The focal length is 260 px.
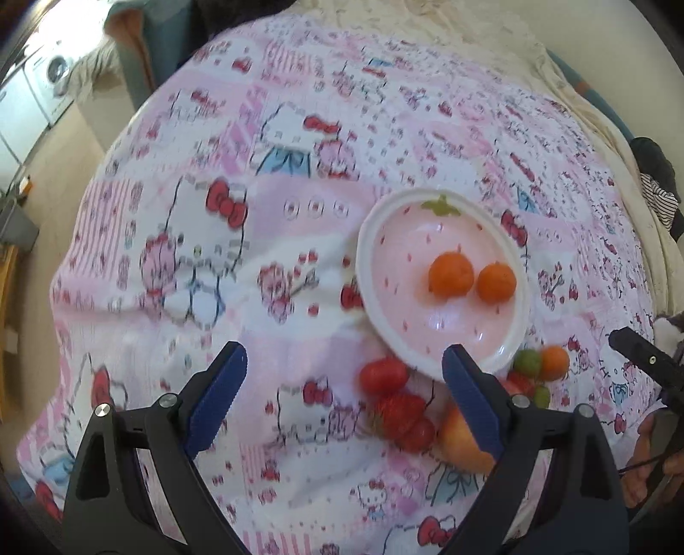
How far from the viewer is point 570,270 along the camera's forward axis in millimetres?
270

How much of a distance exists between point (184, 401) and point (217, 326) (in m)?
0.124

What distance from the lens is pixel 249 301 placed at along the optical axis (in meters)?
0.201

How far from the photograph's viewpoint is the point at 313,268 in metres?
0.215

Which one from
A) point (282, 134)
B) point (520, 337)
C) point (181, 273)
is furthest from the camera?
point (282, 134)

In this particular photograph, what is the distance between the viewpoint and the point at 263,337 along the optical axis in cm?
18.2

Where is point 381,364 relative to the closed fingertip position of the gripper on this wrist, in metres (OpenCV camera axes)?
(0.028, 0.030, 0.051)

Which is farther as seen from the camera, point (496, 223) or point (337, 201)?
point (496, 223)

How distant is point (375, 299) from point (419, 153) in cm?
19.4

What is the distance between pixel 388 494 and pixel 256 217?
0.830ft

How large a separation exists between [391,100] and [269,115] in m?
0.187

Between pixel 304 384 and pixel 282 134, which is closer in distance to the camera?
pixel 304 384

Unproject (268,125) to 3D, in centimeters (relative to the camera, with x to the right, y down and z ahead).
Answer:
(-8.5, -16.9, 25.5)

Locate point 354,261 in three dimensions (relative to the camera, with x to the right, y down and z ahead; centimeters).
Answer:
(0.9, -1.1, 22.6)

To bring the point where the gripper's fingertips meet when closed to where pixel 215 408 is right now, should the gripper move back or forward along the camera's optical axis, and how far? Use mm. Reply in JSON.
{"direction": "back", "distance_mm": 55}

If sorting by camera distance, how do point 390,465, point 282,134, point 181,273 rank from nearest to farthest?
point 390,465, point 181,273, point 282,134

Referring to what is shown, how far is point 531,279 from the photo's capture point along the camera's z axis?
267 millimetres

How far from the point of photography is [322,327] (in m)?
0.199

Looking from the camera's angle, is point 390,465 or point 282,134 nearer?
point 390,465

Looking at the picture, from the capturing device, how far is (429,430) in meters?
0.173

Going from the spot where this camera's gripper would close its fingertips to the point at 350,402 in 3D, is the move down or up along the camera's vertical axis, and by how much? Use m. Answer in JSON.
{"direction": "down", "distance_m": 0.061}

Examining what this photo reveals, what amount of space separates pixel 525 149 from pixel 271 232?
459 millimetres

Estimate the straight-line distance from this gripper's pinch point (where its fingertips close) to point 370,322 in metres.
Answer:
0.080

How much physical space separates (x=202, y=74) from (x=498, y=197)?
16.11 inches

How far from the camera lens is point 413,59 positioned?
16.48 inches

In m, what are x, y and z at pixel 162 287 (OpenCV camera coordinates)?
(-0.148, 0.010, 0.179)

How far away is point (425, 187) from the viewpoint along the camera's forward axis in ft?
0.843
